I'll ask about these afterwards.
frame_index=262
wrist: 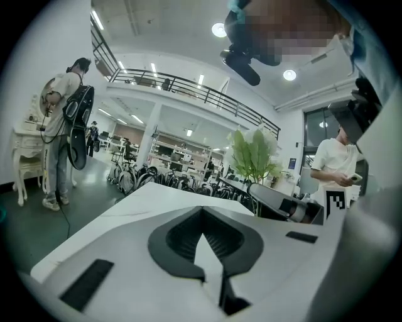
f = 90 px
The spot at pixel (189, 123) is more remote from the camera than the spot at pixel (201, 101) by 0.74 meters.
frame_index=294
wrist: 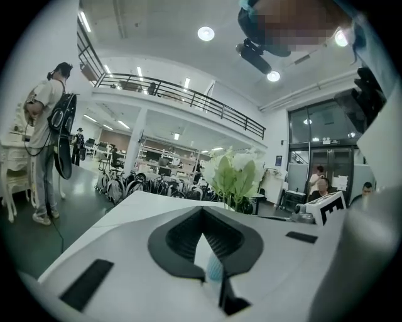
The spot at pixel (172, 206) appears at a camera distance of 0.52 meters.
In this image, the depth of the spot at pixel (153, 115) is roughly 2.98 meters.
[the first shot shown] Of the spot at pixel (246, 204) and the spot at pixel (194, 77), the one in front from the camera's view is the spot at pixel (246, 204).
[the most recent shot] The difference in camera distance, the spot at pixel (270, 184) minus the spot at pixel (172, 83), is 0.67 meters.
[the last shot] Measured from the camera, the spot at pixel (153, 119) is 3.37 meters away.
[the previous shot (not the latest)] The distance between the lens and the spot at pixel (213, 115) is 2.93 meters.
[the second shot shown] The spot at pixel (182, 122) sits 3.20 meters from the camera.
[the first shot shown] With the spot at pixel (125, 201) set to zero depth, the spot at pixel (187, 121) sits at 3.47 meters.
